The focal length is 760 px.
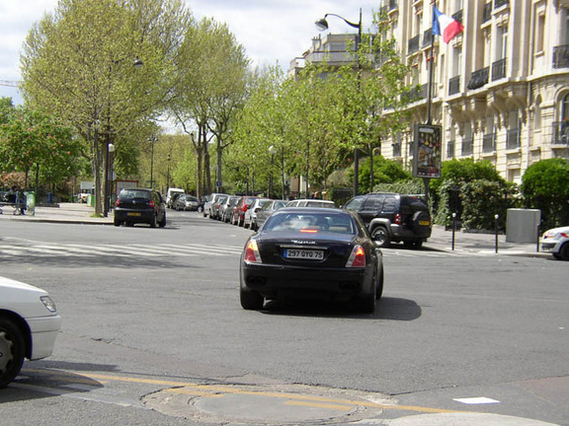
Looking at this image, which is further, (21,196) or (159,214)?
(21,196)

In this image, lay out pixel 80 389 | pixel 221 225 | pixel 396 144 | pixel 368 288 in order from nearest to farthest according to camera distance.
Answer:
pixel 80 389, pixel 368 288, pixel 221 225, pixel 396 144

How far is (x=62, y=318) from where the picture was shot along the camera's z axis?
9732mm

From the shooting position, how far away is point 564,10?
3455 cm

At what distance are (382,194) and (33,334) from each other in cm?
2233

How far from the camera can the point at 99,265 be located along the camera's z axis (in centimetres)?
1677

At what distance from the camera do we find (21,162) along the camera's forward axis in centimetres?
5740

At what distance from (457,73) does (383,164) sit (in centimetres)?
755

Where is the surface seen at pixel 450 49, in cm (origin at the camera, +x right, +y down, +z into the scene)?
(990, -972, 4547)

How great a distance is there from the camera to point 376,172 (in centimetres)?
4851

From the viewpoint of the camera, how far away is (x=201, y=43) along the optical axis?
5912 centimetres

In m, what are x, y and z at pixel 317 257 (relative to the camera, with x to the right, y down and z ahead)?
(0.45, 0.61, 10.33)

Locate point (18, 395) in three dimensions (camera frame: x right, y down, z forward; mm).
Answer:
(-2033, 1399, 5819)

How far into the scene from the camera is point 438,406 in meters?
5.90

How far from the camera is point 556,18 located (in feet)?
114

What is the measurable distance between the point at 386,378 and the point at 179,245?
1791cm

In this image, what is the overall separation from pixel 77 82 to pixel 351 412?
38.5 m

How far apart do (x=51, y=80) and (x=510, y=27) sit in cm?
2468

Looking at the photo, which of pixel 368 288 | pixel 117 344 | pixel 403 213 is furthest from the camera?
pixel 403 213

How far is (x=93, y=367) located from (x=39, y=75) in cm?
4174

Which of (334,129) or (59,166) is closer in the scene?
(334,129)

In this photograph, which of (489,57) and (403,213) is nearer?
(403,213)

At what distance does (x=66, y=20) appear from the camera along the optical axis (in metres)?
42.6
